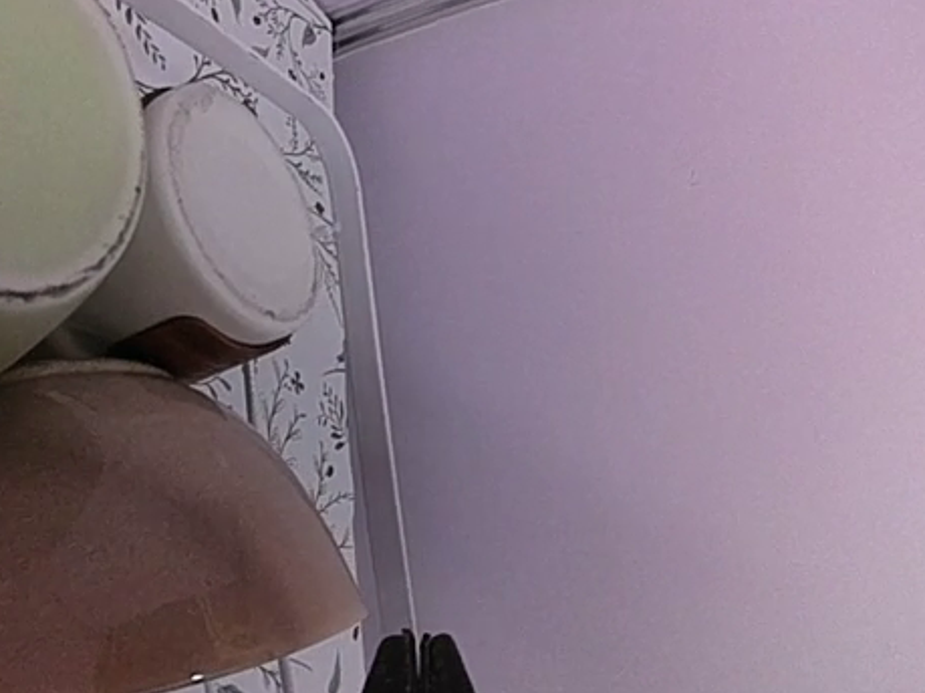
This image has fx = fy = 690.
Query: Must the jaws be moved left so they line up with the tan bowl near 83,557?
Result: yep
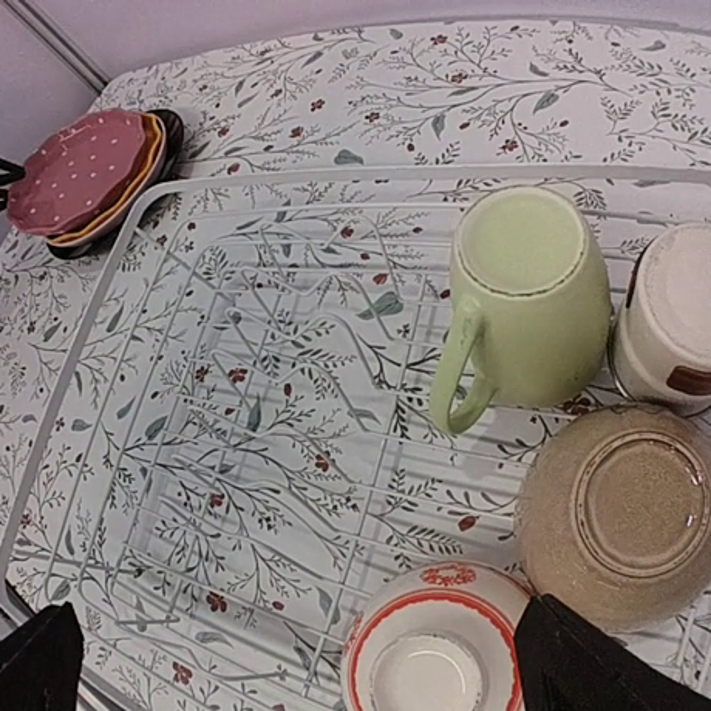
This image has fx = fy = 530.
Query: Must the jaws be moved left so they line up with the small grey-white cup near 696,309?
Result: nope
